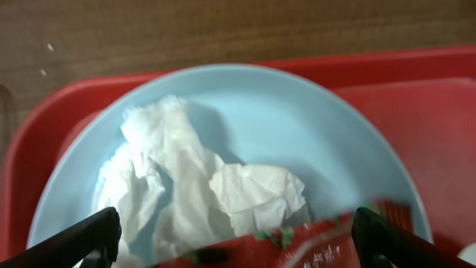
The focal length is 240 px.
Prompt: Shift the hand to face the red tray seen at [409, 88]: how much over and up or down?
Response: 106 mm right; 33 mm up

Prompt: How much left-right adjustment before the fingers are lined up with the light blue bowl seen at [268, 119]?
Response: 19 mm right

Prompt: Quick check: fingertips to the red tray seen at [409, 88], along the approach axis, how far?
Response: 74 mm

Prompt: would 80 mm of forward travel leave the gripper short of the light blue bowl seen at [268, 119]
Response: No

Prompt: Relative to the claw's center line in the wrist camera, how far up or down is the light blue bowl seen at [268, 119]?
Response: 18 mm up

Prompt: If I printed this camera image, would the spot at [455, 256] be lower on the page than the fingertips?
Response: Yes

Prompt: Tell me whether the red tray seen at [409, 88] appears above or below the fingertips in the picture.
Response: Above

